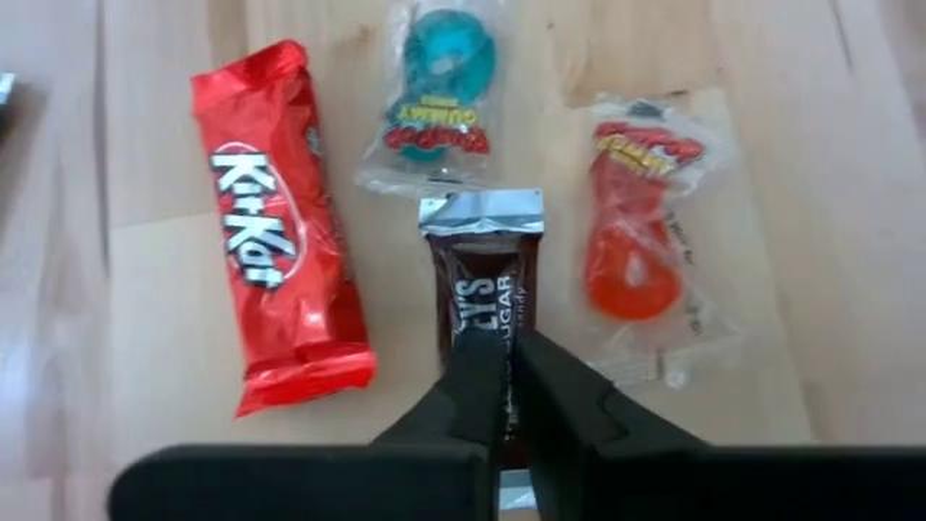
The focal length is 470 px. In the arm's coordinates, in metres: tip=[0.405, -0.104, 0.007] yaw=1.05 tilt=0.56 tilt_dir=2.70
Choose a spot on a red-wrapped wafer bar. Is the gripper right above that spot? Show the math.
Red-wrapped wafer bar: at (279, 219)
Spot straight below the gripper: (509, 348)
Gap right in the picture: about -0.054 m
Gap up in the picture: about 0.029 m
Picture right, in the arm's axes = (cos(yaw), sin(yaw)) = (cos(1.05), sin(1.05)) = (0.498, 0.867)
Picture up, in the arm's axes = (-sin(yaw), cos(yaw)) = (-0.867, 0.498)
Move = gap right * picture right + gap up * picture up = -0.054 * (0.498, 0.867) + 0.029 * (-0.867, 0.498) = (-0.052, -0.032) m
Target = tip + move = (0.405, -0.104) + (-0.052, -0.032) = (0.353, -0.136) m
Distance to move = sqrt((-0.052)^2 + (-0.032)^2) = 0.061 m
Lined up (within 0.02 m)? 0.061 >= 0.02, so no
